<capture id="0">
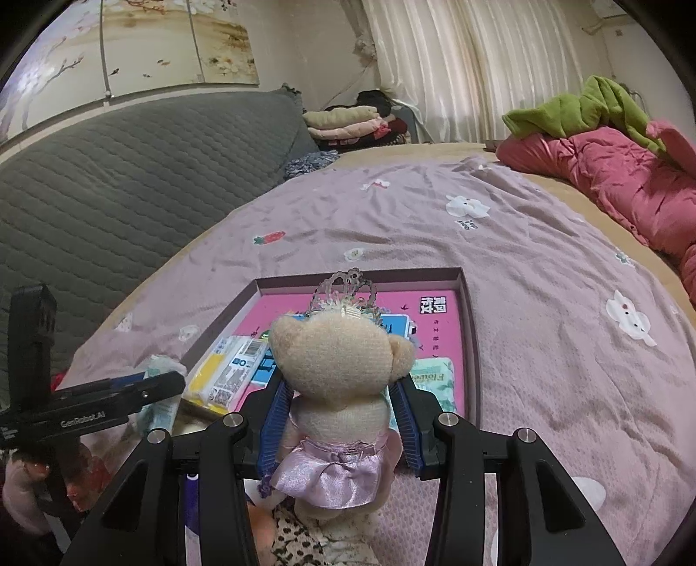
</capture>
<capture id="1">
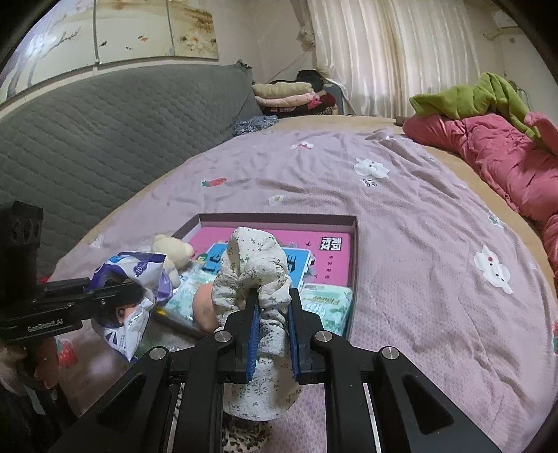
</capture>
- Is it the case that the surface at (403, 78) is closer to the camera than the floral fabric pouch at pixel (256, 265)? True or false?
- false
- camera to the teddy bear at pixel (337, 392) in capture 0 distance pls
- The teddy bear at pixel (337, 392) in capture 0 sits about 9.7 cm away.
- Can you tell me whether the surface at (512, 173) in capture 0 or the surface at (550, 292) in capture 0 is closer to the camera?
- I'd say the surface at (550, 292) in capture 0.
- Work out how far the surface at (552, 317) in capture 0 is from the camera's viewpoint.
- Somewhere near 23.0 cm.
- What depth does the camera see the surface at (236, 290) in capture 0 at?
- It's 42.8 cm away.
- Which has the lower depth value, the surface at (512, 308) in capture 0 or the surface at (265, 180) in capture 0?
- The surface at (512, 308) in capture 0 is nearer.
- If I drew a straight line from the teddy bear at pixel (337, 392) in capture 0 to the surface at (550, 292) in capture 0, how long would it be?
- Looks like 30.3 cm.
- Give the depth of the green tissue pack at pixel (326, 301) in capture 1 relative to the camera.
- It's roughly 19.5 cm from the lens.
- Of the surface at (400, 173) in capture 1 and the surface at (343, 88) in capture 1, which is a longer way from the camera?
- The surface at (343, 88) in capture 1 is the farther one.
